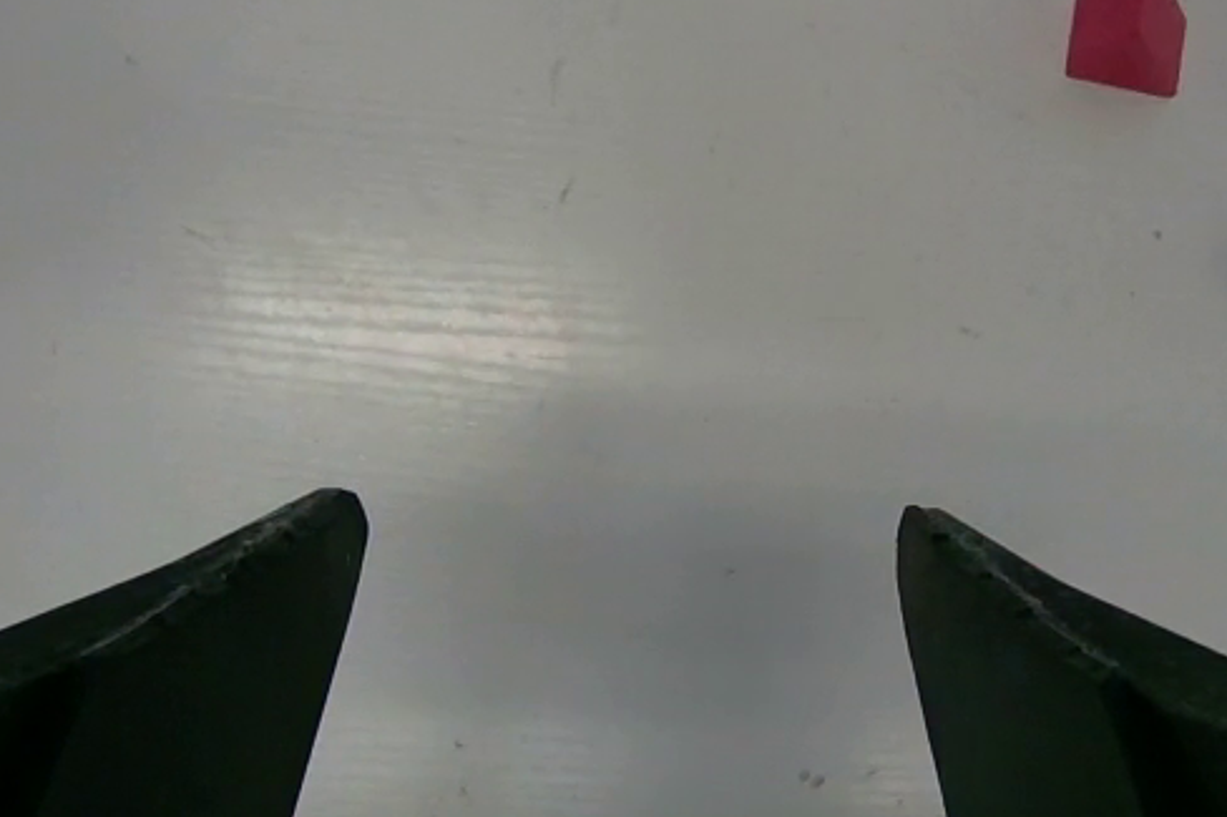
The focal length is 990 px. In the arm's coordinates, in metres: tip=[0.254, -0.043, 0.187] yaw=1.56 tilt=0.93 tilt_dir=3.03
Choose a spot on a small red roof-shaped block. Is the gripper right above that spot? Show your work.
Small red roof-shaped block: pixel (1130, 23)
Spot straight below the gripper: (576, 483)
Offset right in the picture ≈ 0.174 m
Offset up in the picture ≈ 0.150 m
Picture right, in the arm's axes = (cos(yaw), sin(yaw)) = (cos(1.56), sin(1.56)) = (0.011, 1.000)
Picture up, in the arm's axes = (-sin(yaw), cos(yaw)) = (-1.000, 0.011)
Move = offset right × picture right + offset up × picture up = 0.174 × (0.011, 1.000) + 0.150 × (-1.000, 0.011) = (-0.148, 0.176) m
Goal = tip + move = (0.254, -0.043) + (-0.148, 0.176) = (0.106, 0.133) m
Length of the move = √((-0.148)² + 0.176²) = 0.230 m
Lined up (within 0.02 m)? 0.230 ≥ 0.02, so no
